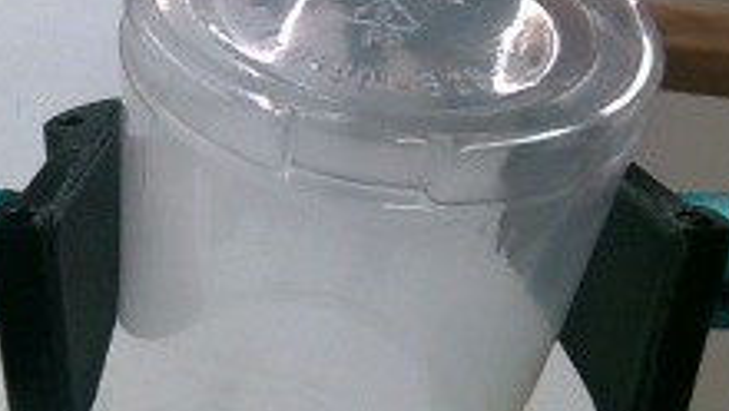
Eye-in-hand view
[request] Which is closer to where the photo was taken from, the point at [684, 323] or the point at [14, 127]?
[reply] point at [684, 323]
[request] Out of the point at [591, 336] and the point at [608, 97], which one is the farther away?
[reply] point at [591, 336]
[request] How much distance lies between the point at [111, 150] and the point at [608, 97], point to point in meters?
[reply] 0.057
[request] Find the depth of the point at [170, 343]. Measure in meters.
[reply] 0.085
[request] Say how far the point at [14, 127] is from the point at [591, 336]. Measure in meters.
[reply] 0.346
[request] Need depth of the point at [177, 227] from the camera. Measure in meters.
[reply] 0.077
